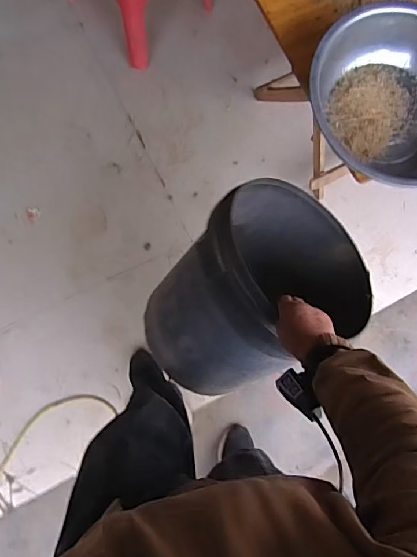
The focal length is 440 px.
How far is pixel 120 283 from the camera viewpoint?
4.285 feet

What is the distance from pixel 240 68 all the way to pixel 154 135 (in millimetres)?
347

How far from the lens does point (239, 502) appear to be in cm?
29.7

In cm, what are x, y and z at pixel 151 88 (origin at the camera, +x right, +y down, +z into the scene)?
(-17.0, -58.0, 137.1)

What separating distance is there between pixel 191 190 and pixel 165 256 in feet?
0.718

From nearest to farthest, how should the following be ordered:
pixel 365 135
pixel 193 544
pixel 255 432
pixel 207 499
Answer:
pixel 193 544, pixel 207 499, pixel 365 135, pixel 255 432

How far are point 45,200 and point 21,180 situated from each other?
3.37 inches

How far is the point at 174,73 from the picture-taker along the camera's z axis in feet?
4.533

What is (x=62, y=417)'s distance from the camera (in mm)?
1254

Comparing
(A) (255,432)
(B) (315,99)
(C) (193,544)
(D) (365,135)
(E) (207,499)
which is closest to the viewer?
(C) (193,544)

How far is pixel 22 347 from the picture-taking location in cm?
127.8

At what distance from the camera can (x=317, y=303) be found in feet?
3.055

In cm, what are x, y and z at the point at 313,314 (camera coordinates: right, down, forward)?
(15.6, 5.2, 64.0)

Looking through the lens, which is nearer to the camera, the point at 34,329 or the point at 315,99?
the point at 315,99

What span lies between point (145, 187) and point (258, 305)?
2.493 feet

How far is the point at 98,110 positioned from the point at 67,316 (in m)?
0.615

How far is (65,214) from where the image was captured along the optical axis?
51.54 inches

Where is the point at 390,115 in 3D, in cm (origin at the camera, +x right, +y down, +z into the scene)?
(36.3, -32.4, 85.3)

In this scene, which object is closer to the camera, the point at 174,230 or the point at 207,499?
the point at 207,499

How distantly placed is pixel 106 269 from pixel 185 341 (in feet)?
1.665

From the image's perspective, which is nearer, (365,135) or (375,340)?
(365,135)

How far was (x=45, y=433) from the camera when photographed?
1.248 metres

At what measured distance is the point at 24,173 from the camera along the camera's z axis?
1318 mm
